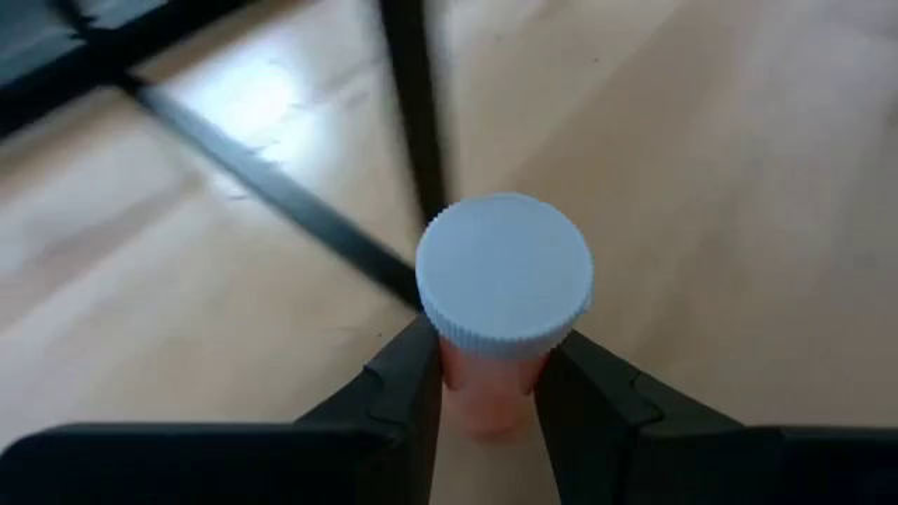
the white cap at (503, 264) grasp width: 1 inch.
